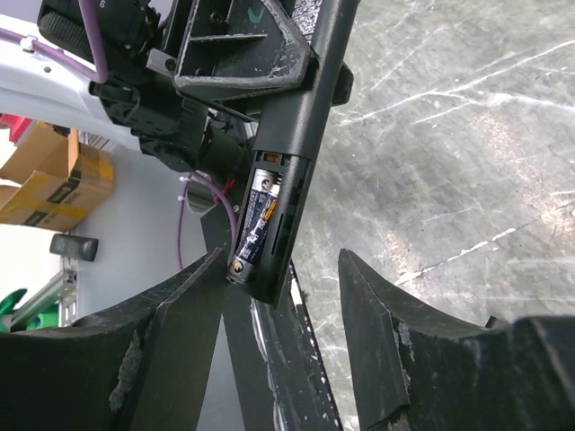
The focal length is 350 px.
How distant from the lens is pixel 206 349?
0.377ft

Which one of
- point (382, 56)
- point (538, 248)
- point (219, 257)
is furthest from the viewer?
point (382, 56)

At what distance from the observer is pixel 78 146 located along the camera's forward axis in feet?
2.124

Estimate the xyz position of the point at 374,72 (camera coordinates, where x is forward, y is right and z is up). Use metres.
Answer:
(0.411, 0.094, 0.165)

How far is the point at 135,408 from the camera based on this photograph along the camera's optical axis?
69mm

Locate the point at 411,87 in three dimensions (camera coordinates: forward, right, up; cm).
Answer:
(37.7, 12.6, 13.5)

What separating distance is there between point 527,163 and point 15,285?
1115mm

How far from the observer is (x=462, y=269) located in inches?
11.96

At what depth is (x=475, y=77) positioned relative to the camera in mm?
338

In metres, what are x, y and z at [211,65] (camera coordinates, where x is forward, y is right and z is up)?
(0.184, -0.043, 0.077)

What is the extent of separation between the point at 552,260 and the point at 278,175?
24.2cm

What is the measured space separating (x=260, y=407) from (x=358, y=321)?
34.1 cm

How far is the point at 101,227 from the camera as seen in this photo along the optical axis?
2.324ft

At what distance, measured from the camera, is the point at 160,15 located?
0.251m

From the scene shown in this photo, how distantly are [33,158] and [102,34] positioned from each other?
2.121 ft

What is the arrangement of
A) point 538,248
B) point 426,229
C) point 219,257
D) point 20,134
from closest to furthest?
point 219,257 < point 538,248 < point 426,229 < point 20,134

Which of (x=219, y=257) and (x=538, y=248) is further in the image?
(x=538, y=248)

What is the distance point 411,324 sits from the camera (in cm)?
7.1

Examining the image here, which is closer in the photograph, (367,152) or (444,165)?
(444,165)

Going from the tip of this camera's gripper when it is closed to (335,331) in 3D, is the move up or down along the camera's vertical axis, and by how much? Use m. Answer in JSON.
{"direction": "down", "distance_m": 0.102}

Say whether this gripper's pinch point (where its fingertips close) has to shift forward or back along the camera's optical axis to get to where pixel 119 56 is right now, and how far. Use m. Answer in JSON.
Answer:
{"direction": "forward", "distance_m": 0.100}

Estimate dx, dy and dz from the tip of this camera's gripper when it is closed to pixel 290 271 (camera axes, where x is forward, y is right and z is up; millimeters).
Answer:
(260, 2, -49)

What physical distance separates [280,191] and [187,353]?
0.070 m

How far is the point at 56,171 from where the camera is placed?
0.733 m

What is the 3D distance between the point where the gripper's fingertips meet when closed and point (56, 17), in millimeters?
210

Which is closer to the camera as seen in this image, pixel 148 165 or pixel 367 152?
pixel 367 152

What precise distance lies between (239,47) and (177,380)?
0.145m
